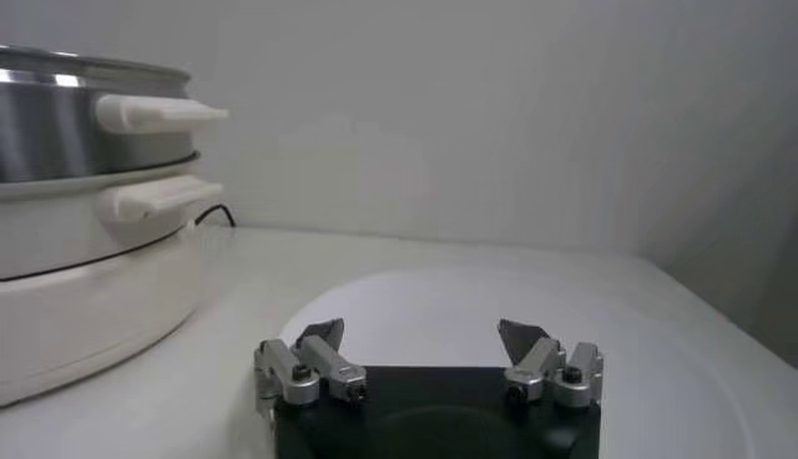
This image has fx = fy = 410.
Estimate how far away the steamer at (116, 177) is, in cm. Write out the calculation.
Real span ≈ 21.7 cm
Edges: (116, 60), (116, 363)
Apparent span = 363 - 60 = 303 px
Distance = focal length * real span / apparent span = 410 * 21.7 / 303 = 29.4 cm
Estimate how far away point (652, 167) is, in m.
0.572
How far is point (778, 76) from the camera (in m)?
0.523
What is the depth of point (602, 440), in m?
0.260
